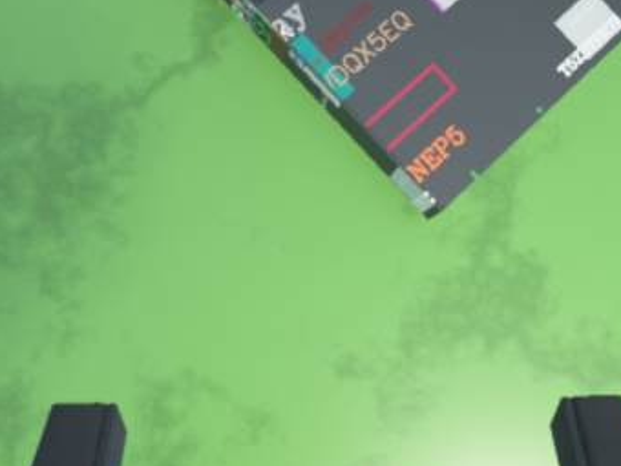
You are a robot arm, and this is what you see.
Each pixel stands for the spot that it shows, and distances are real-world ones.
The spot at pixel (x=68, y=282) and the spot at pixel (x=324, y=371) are 3.9 inches apart.
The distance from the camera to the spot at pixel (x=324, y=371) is 11.5 inches.
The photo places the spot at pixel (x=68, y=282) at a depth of 11.3 inches.
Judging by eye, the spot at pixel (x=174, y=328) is 11.4 inches from the camera.
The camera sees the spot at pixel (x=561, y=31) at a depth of 11.6 inches.
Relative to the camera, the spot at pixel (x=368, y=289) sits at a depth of 11.7 inches.
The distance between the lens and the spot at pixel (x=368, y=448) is 11.4 inches.
